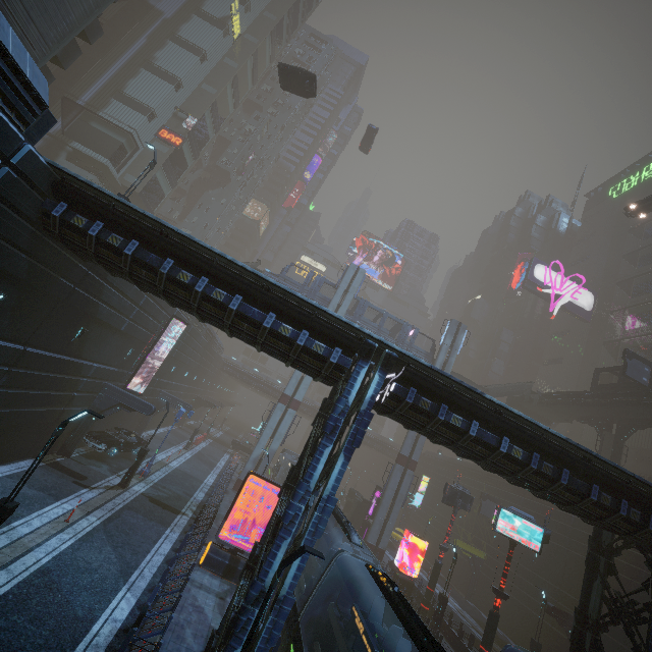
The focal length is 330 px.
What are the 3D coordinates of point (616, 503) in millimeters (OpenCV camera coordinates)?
(11166, 6825, 12516)

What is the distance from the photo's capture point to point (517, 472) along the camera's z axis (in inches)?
493

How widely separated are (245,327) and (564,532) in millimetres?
35249

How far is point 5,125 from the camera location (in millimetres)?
9047

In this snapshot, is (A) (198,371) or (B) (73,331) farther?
(A) (198,371)

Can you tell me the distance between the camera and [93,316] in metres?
17.0

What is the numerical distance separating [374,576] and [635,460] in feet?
160

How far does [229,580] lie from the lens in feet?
53.4

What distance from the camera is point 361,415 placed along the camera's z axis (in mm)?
11453

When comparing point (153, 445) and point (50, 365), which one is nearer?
point (50, 365)

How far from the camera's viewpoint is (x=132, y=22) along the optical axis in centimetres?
4334

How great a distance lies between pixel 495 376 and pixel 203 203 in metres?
70.9

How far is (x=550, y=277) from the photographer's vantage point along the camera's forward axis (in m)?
58.3

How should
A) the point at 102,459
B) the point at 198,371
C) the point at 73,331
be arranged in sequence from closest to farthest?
the point at 73,331
the point at 102,459
the point at 198,371

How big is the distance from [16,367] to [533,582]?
4178 centimetres

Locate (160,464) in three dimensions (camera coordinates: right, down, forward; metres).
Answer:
(-14.25, 11.88, 28.06)

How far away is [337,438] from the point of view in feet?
44.7

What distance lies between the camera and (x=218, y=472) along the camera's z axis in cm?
3478

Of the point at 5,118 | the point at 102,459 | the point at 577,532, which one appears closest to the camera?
the point at 5,118

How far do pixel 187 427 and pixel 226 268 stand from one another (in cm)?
4703

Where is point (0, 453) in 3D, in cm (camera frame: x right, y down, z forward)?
(-1587, 623, 1589)

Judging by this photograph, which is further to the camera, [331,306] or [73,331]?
[331,306]

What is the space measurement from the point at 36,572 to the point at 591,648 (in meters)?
21.8
